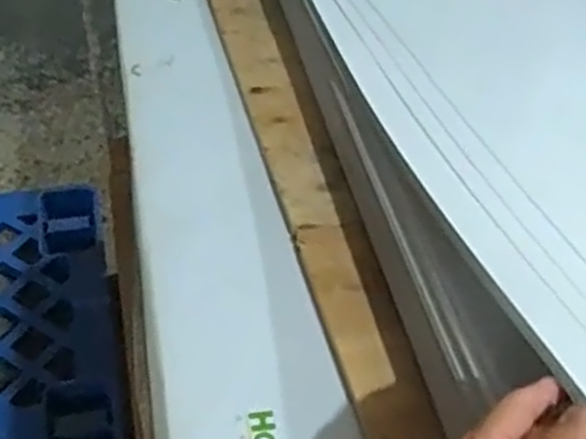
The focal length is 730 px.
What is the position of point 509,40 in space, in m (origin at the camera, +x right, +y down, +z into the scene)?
(0.231, -0.193, 0.797)

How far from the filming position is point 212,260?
574mm

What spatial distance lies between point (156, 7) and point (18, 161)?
3.574 ft

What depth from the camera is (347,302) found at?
0.56 metres

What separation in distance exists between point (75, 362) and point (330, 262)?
2.854 ft

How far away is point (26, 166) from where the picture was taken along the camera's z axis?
1783mm

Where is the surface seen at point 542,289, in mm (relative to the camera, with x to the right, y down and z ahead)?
(151, 43, 454)

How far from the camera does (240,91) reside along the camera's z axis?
2.423 feet

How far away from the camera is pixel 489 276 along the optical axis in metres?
0.45

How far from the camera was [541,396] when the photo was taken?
1.251ft

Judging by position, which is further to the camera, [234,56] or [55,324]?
[55,324]

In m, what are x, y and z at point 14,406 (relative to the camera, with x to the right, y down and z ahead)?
(-0.477, 0.321, 1.240)

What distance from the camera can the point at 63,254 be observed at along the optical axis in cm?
145.0

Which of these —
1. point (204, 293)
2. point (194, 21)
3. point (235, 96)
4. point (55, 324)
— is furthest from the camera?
point (55, 324)

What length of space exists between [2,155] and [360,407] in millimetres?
1531

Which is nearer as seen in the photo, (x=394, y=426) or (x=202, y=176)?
(x=394, y=426)

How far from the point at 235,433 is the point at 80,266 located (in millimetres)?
1028

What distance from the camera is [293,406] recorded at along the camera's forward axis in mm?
502

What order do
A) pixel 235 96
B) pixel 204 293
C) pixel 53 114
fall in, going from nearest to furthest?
pixel 204 293 → pixel 235 96 → pixel 53 114

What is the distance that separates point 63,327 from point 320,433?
97.5 cm

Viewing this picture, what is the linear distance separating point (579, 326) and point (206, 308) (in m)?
0.25

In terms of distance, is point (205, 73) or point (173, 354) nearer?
point (173, 354)

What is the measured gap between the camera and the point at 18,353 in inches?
51.53
